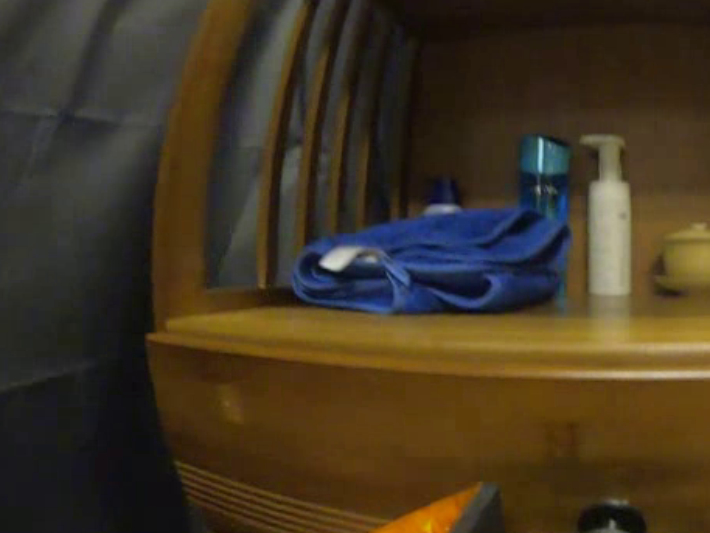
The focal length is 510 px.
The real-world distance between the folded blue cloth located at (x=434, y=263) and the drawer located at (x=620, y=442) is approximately 18.7 centimetres.
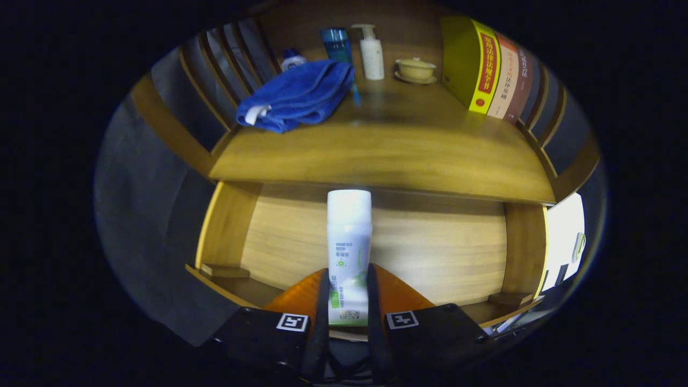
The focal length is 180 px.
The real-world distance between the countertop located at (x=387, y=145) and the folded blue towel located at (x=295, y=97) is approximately 14.1 centimetres.
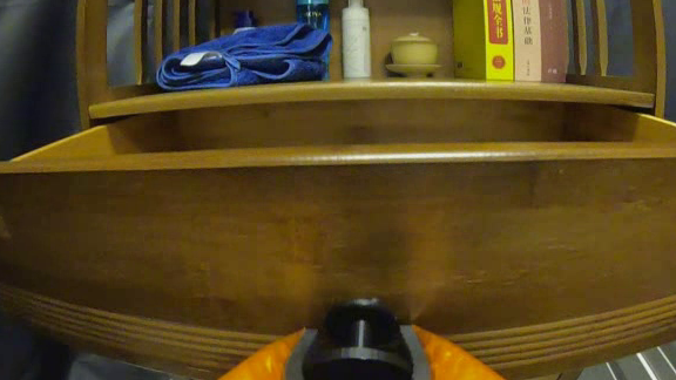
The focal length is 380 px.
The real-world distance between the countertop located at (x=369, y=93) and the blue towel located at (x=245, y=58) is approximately 16.9 centimetres.
